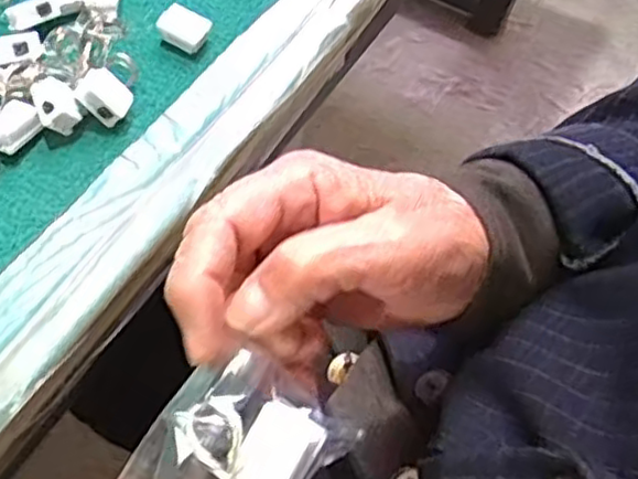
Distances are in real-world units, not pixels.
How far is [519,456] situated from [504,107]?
1054mm

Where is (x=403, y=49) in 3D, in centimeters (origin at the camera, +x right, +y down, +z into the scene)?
(15.0, -34.0, 127.8)

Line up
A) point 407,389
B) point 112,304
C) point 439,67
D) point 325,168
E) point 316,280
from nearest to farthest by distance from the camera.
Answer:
point 316,280 → point 325,168 → point 112,304 → point 407,389 → point 439,67

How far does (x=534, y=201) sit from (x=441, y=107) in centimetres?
94.8

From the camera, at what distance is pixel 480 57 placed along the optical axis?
4.173ft

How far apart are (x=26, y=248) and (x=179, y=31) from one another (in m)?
0.151

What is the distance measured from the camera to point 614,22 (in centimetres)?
135.6

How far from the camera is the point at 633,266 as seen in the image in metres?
0.244

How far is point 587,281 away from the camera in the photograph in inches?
10.44

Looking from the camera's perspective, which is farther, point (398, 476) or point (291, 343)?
point (398, 476)

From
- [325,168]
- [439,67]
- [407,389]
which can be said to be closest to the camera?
[325,168]

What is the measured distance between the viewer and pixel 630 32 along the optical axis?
4.388ft

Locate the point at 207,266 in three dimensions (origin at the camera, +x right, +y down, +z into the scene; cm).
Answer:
(-3.4, 0.8, 22.2)

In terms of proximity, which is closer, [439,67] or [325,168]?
[325,168]

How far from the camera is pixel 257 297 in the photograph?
23.1 centimetres

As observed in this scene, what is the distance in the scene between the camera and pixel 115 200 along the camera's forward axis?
1.176 feet

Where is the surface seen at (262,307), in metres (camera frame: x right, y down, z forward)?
(-0.018, 0.020, 0.230)

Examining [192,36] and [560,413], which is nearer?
[560,413]

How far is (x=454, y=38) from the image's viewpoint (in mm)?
1289

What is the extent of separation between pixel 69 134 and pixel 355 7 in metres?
0.195

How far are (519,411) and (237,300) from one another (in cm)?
9.4

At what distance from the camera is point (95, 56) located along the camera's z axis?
1.284 ft

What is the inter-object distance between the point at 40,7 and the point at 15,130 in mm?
88
